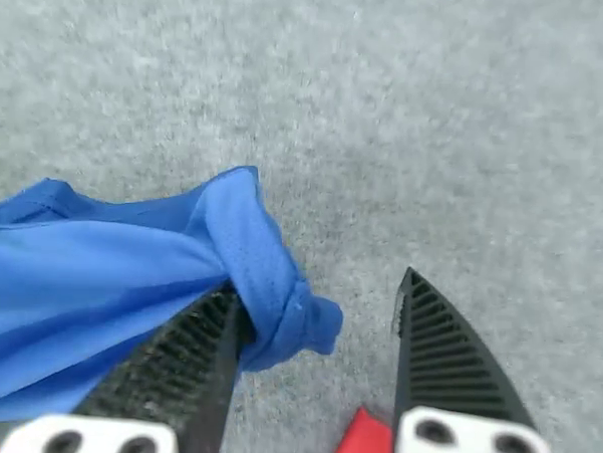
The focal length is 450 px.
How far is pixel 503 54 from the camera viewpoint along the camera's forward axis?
0.385 m

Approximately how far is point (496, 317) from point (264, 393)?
0.172 metres

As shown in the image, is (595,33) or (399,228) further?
(595,33)

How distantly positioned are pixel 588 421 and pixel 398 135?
24.2 cm

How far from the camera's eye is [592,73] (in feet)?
1.283

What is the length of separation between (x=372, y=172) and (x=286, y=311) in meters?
0.236

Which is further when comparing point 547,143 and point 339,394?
point 547,143

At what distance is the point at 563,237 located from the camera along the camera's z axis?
0.351 meters

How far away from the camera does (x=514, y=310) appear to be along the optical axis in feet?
1.091

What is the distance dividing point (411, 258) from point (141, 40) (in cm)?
26.2

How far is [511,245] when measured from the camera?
34.5 cm

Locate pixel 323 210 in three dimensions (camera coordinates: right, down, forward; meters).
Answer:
(0.016, -0.012, 0.332)

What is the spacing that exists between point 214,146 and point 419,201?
15.9 cm

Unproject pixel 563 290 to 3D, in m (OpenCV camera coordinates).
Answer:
(0.192, 0.047, 0.341)

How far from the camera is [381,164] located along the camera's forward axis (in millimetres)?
348

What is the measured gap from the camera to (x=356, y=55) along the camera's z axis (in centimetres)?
36.8

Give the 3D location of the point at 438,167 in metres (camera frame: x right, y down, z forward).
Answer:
(0.106, -0.046, 0.353)

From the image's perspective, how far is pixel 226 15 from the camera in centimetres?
36.3

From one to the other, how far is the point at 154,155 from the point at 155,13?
119mm

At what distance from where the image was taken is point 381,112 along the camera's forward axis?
0.358 m

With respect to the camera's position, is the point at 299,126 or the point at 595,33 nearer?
the point at 299,126
